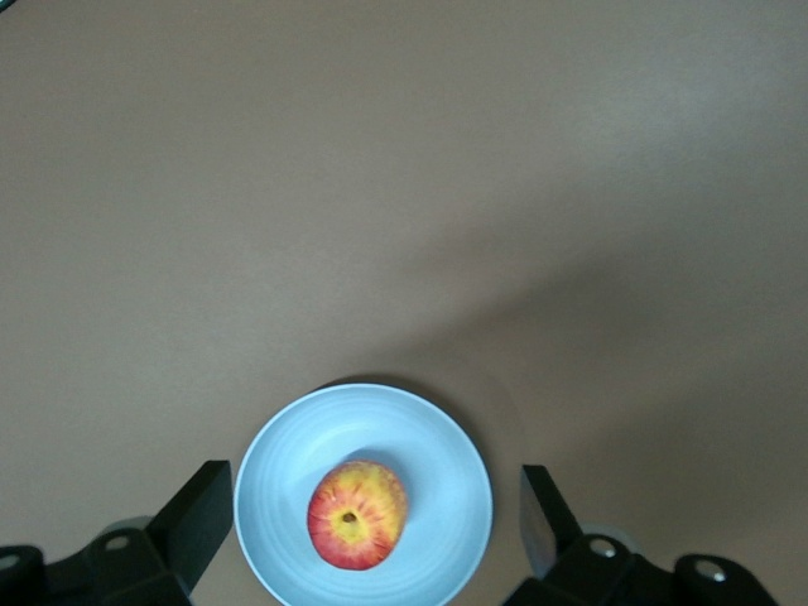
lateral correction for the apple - Left
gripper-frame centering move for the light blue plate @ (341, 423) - 43 mm left and 49 mm down
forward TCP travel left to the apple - 166 mm
